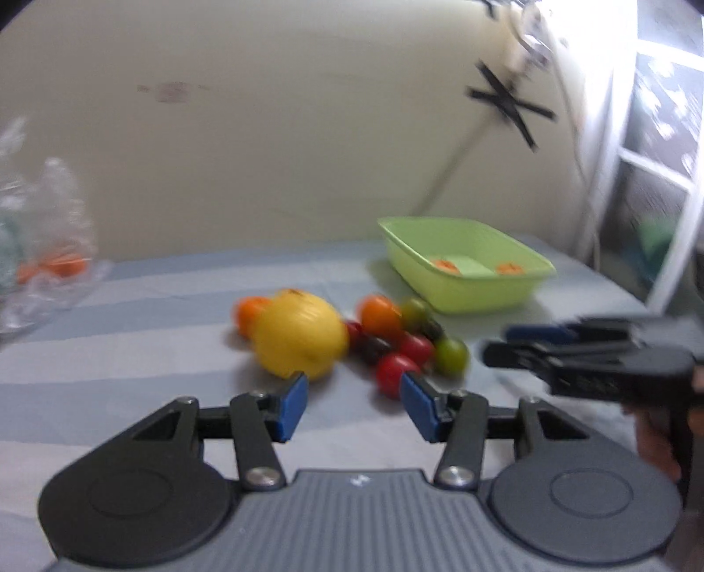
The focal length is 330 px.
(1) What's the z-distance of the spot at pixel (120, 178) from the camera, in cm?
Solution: I'd estimate 31.2 centimeters.
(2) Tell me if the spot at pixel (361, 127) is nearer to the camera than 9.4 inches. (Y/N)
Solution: N
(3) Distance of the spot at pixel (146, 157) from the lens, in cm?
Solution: Somewhere near 31.5 centimeters.
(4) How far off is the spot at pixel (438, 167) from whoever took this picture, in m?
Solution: 0.480 meters.
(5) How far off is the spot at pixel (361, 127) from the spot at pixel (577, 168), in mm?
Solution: Close to 515 millimeters.
